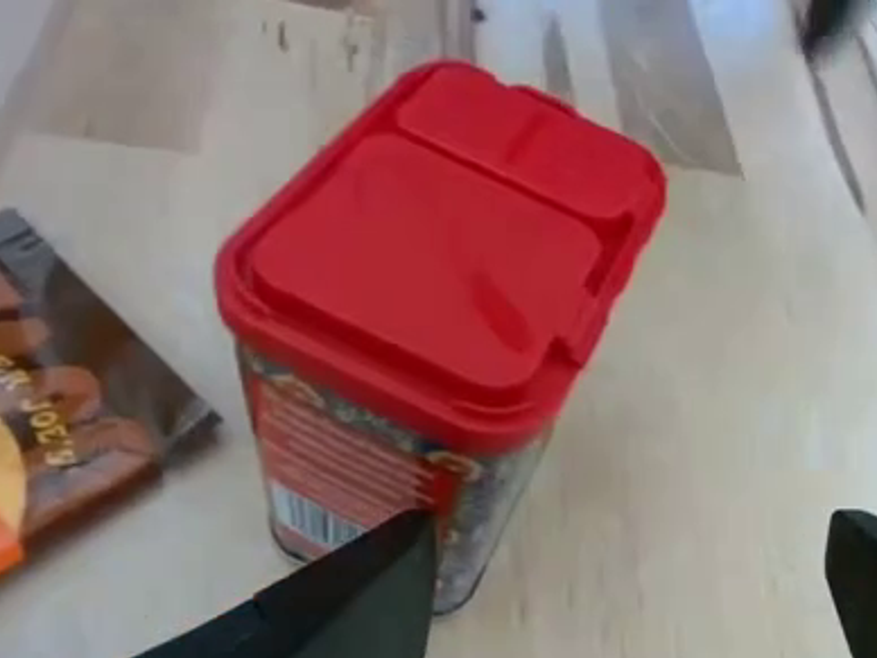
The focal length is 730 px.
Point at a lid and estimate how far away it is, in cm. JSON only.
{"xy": [423, 272], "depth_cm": 9.4}
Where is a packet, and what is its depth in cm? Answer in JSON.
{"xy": [7, 410], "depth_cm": 14.9}
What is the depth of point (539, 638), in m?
0.157
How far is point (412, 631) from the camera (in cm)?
9.2
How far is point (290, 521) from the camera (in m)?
0.132
